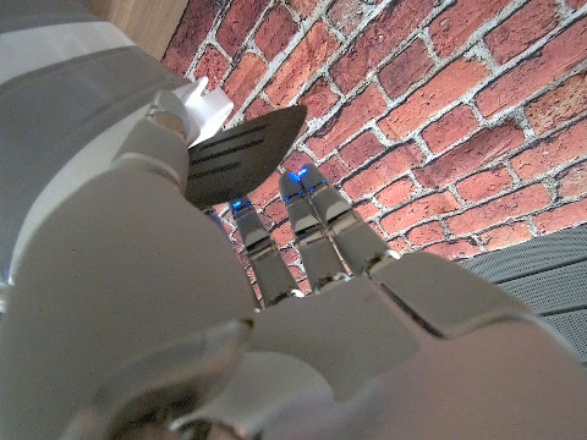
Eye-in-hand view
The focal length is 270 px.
- estimated 3D distance, the spot at <275, 226> to the spot at <191, 17>: 53.2 cm
- farther from camera (the spot at <257, 202> vs the spot at <566, 83>): the spot at <257, 202>
- deeper of the spot at <424, 31> and the spot at <374, 159>: the spot at <374, 159>
- the spot at <275, 226> depth: 86.6 cm
- d(the spot at <424, 31>, the spot at <566, 83>): 23.5 cm
- the spot at <191, 17> distance to camera: 55.2 cm
- the spot at <374, 159>–the spot at <488, 130> distance: 20.6 cm
